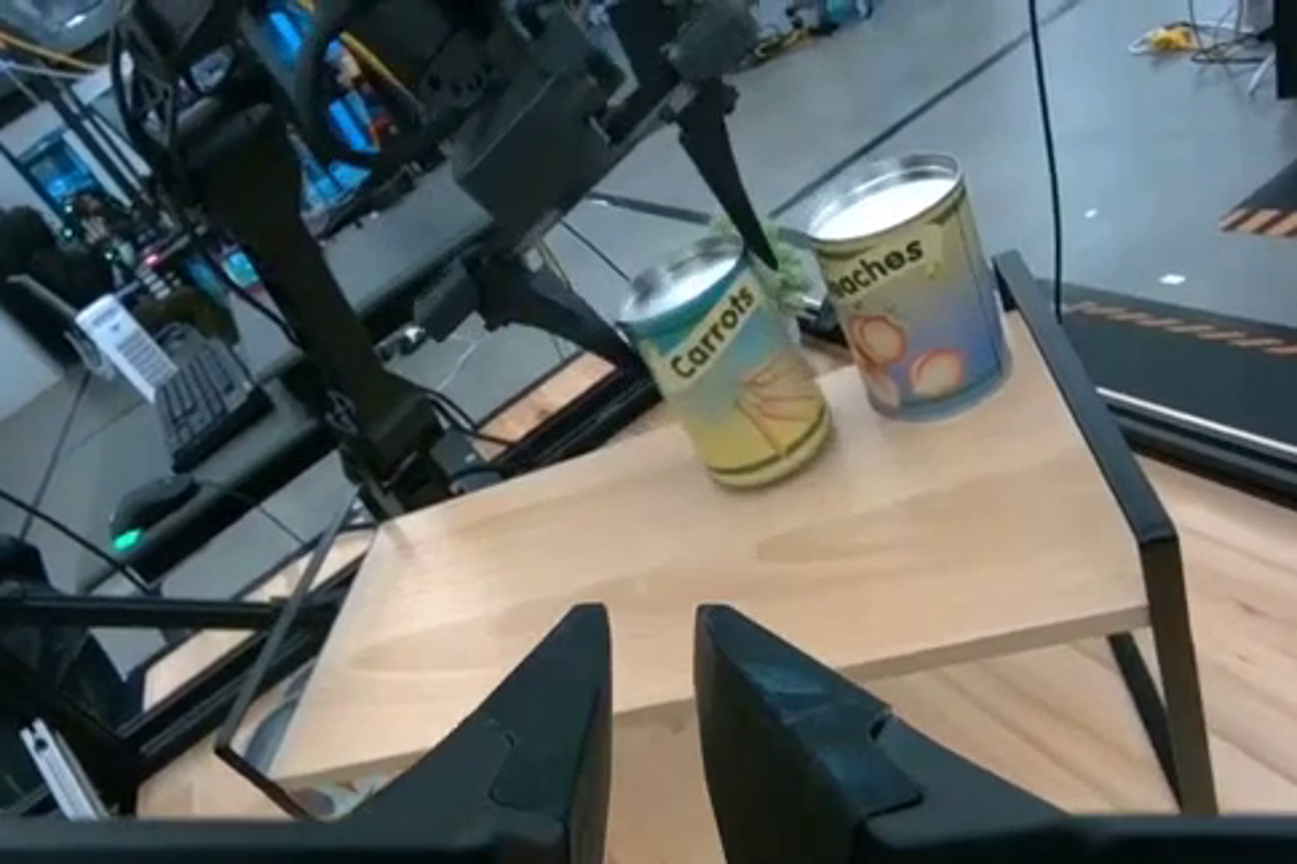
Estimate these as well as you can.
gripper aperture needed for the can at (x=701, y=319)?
2.4 inches wide.

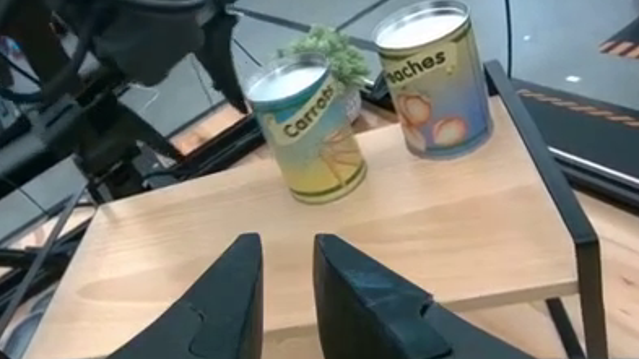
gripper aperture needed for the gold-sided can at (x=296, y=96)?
2.4 inches wide.

